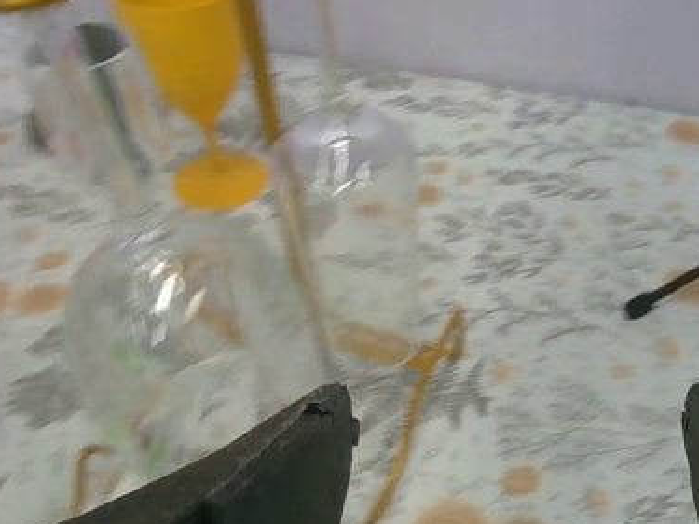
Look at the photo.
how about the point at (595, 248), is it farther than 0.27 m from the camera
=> yes
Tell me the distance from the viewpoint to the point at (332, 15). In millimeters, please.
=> 791 mm
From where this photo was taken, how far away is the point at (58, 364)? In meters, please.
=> 0.557 m
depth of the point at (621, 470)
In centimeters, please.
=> 45.4 cm
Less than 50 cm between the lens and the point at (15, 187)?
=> no
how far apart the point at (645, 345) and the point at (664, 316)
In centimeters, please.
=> 3.3 cm
